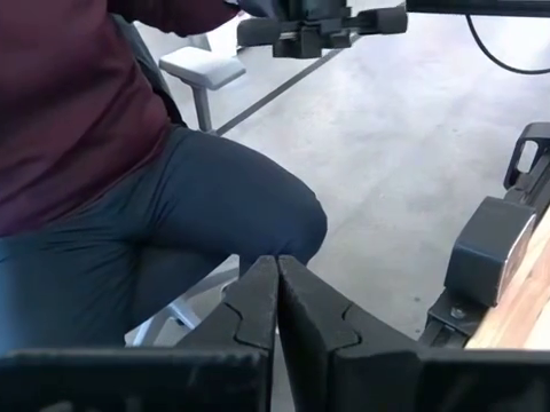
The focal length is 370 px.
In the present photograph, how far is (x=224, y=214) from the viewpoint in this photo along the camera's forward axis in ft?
2.106

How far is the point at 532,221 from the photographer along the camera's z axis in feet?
0.703

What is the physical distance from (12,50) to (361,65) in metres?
2.162

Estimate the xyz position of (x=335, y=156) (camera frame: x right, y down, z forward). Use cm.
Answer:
(26.4, -22.3, 169.3)

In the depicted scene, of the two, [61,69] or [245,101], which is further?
[245,101]

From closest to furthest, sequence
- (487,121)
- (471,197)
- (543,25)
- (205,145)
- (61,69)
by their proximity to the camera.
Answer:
(61,69) → (205,145) → (471,197) → (487,121) → (543,25)

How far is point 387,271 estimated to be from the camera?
1223 millimetres

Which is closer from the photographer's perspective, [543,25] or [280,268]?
[280,268]

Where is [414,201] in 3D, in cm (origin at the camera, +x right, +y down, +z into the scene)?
(50.9, -1.5, 142.2)

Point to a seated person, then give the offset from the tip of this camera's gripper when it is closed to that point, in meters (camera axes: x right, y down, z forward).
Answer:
(81, 137), offset (-0.279, -0.117, 0.401)

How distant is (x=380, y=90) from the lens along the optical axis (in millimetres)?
2040

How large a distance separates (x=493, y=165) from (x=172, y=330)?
1324 mm

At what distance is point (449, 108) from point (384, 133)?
350 millimetres

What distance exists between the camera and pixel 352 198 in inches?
58.43

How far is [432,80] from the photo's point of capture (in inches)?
79.89

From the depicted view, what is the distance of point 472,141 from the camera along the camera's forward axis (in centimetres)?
162.5

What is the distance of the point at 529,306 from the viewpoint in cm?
23.1

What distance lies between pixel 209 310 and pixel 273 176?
0.624 m
